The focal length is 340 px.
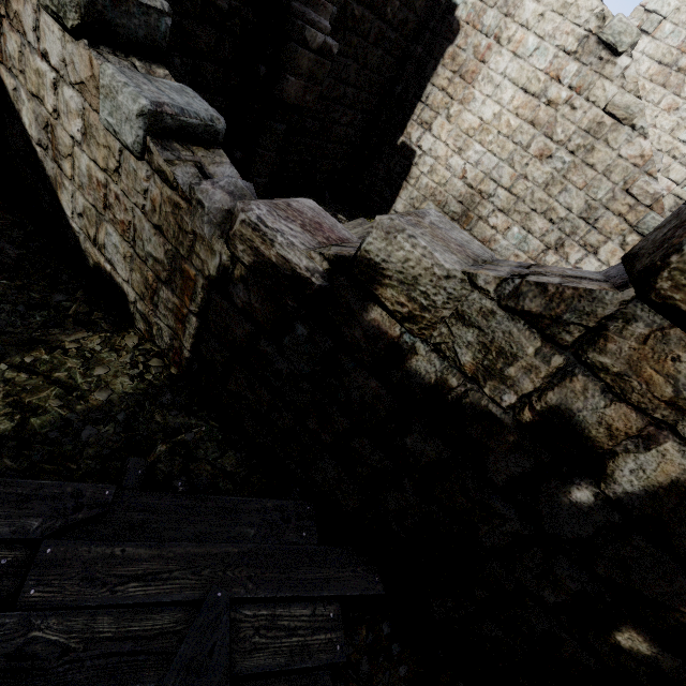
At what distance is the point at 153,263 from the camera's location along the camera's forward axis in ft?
11.3

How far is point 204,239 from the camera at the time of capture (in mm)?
2904

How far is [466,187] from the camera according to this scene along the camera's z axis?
9969 millimetres

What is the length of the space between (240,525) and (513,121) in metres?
10.8

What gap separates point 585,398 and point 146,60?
4.70m

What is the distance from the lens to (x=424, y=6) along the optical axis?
8.77 metres

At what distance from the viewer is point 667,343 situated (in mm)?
1521

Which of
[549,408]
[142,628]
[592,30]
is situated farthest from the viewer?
[592,30]

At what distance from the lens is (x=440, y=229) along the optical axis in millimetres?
2244

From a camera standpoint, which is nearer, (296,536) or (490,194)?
(296,536)

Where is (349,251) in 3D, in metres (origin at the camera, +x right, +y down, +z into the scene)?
(0.05, -0.64, 2.38)

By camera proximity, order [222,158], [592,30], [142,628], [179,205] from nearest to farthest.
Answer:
1. [142,628]
2. [179,205]
3. [222,158]
4. [592,30]

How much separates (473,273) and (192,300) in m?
2.60

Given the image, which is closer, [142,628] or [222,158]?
[142,628]

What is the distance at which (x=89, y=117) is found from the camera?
10.7 ft

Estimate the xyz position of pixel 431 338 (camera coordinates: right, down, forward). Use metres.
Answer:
(0.54, -0.03, 2.11)

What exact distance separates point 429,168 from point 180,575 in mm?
11184

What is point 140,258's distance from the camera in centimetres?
354

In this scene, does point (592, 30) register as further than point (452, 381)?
Yes

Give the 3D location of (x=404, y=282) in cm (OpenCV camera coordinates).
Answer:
(37, -36, 203)

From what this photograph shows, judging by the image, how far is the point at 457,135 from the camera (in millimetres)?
9703

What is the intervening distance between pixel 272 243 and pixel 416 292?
1.12m

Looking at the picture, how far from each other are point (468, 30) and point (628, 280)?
10.8 metres
